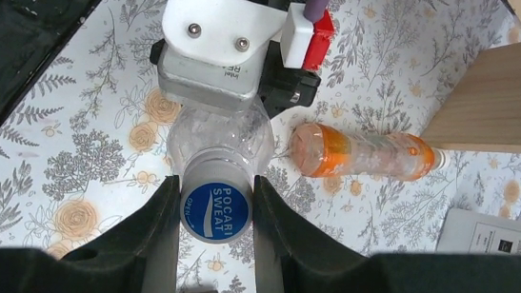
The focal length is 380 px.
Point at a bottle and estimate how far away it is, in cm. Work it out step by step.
Location: (218, 152)
Opposite edges: (217, 115), (230, 239)
Size in the image = √((230 - 217)² + (239 - 115)²) = 125 px
True size ≈ 5.4 cm
Distance from the camera = focal length · true size / size in the image = 380 · 5.4 / 125 = 16.4 cm
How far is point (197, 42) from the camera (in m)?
0.15
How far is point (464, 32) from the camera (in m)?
0.57
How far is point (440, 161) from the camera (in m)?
0.48
